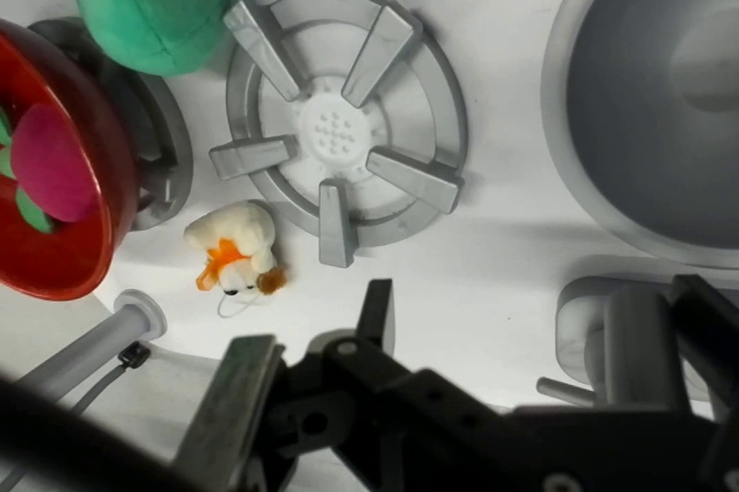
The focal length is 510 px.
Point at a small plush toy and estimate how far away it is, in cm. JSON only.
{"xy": [231, 233], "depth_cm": 28.6}
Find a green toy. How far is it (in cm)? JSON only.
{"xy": [157, 31], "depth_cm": 21.7}
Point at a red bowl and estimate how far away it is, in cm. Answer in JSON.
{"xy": [53, 265], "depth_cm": 29.3}
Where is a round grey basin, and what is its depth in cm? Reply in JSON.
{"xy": [714, 90], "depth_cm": 20.7}
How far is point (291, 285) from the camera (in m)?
0.33
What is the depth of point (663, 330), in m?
0.15
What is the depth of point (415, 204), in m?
0.26
